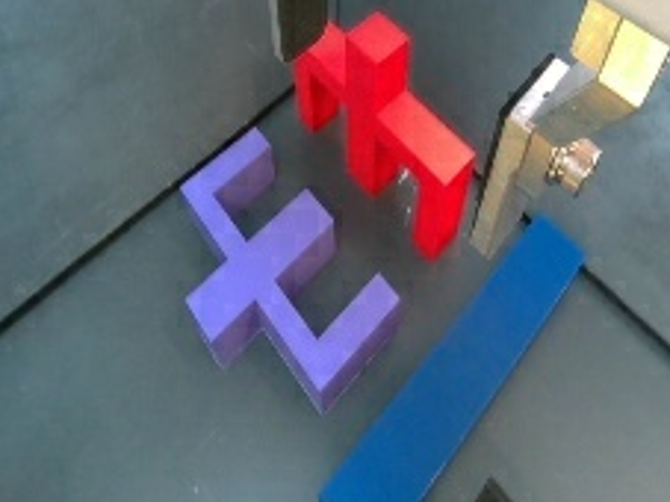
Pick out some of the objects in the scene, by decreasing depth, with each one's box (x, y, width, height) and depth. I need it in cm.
1. red E-shaped block: [295, 15, 180, 245]; 30.2 cm
2. purple E-shaped block: [183, 130, 215, 283]; 29.5 cm

